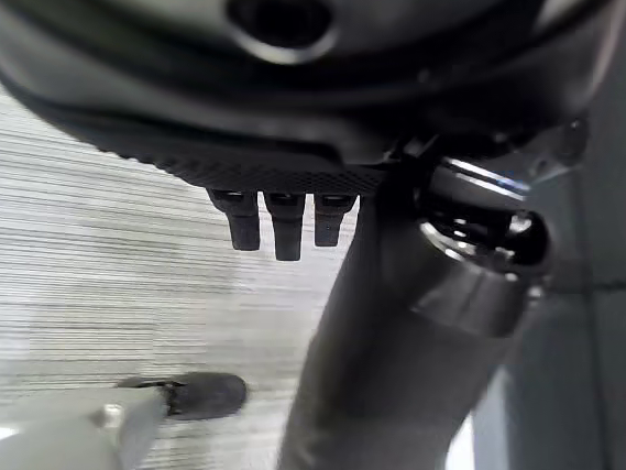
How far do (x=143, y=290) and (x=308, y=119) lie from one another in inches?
20.24

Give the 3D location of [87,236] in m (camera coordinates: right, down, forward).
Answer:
(-0.325, 0.003, 0.501)

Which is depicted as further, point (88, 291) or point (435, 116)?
point (88, 291)

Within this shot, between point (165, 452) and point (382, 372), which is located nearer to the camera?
point (382, 372)

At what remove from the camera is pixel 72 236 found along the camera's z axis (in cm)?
49.7

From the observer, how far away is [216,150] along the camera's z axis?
68 mm

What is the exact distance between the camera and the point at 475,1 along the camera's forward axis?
45 mm

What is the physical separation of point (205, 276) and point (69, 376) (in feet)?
0.706

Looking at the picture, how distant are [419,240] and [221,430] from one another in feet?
1.771

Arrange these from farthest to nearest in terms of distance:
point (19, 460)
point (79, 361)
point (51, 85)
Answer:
point (79, 361)
point (19, 460)
point (51, 85)

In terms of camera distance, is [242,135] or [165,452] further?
[165,452]

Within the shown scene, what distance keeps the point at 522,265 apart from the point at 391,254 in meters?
0.024

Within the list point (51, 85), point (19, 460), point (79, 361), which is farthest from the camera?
point (79, 361)

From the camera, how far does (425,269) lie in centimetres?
6.3

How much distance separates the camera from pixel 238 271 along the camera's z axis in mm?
539

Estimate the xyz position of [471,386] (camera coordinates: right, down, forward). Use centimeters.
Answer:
(3.5, 3.3, 7.0)

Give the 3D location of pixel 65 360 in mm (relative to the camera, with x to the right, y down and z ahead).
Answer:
(-334, 170, 460)

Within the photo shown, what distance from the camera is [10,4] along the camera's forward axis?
0.046 m

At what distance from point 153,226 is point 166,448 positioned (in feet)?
1.056

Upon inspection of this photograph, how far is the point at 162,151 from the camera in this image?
72mm

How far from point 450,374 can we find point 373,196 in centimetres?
4.3

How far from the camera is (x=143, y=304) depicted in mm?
496

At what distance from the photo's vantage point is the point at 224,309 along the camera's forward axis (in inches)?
20.56
